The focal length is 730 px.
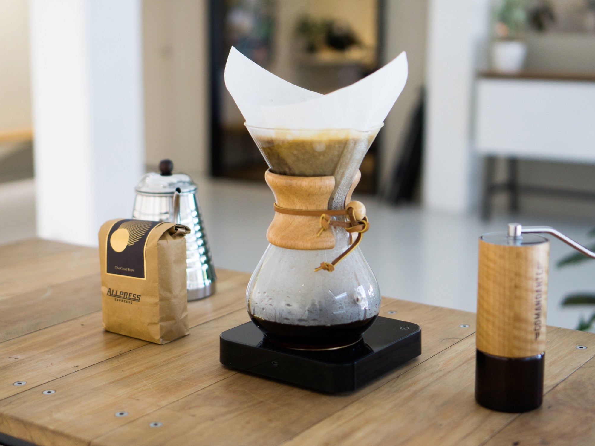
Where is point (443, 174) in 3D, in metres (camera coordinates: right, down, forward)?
(1.06, -0.35, 5.32)

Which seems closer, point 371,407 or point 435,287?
point 371,407

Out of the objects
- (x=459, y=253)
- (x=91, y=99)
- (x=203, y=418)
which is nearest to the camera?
(x=203, y=418)

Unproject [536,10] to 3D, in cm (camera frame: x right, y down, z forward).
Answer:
(166, -148, 508)

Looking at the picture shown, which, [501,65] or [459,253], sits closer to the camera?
[459,253]

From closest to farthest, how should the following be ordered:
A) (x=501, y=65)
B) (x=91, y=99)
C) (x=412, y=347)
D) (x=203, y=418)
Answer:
(x=203, y=418) → (x=412, y=347) → (x=91, y=99) → (x=501, y=65)

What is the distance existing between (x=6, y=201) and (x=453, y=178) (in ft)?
11.0

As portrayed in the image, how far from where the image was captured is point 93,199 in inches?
122

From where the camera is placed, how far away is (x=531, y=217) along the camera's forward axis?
204 inches

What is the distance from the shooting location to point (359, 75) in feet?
21.5

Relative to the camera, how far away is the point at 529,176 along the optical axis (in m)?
5.40

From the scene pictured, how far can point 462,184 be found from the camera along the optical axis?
5.26 m

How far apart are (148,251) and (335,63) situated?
5941 millimetres

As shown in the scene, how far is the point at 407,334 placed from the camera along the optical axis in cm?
95

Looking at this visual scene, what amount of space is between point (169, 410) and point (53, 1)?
8.61 ft

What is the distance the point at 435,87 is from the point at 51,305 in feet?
14.6

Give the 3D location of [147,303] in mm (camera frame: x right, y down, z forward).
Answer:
(-207, 111, 1014)

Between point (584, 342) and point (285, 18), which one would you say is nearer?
point (584, 342)

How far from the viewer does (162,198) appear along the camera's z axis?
1215 mm

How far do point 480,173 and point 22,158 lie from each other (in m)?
3.58

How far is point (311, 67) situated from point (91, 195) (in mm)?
4128

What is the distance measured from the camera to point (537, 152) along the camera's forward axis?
4743 millimetres

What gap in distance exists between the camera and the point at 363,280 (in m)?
0.90
